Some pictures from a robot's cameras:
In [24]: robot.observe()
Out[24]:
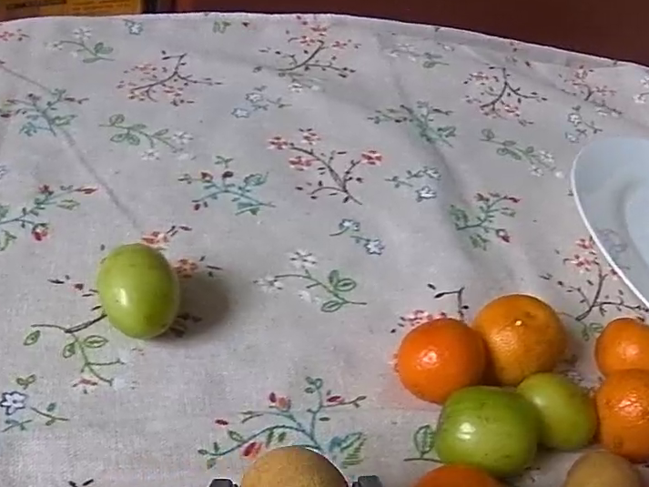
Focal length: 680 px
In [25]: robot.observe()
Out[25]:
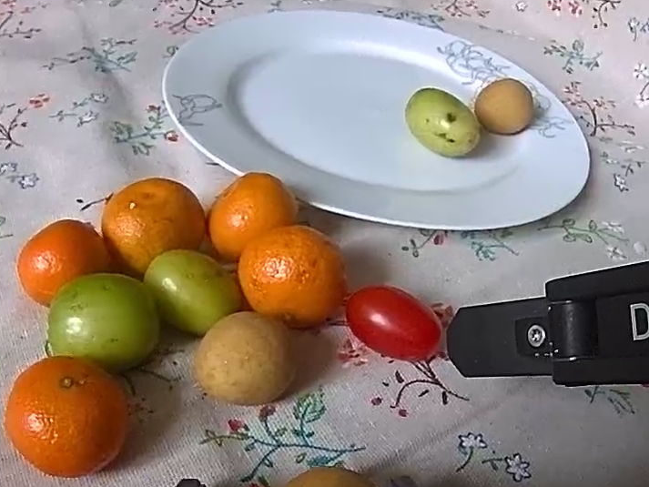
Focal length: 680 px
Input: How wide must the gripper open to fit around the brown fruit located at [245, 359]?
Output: approx. 1.2 inches
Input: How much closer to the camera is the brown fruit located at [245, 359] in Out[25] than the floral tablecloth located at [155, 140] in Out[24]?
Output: 5.1 inches
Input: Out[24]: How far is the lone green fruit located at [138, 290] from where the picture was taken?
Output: approx. 8.5 inches
